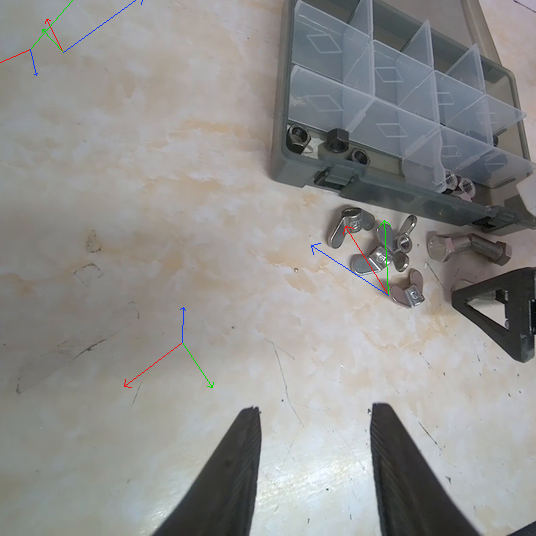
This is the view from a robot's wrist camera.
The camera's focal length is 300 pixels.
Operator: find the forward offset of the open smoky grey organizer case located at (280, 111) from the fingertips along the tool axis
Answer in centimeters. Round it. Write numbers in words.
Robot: Nineteen centimetres.
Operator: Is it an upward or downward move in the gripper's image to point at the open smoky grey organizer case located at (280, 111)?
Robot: Up.
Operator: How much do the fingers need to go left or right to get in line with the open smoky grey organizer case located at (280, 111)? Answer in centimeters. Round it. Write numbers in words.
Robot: Two centimetres to the left.
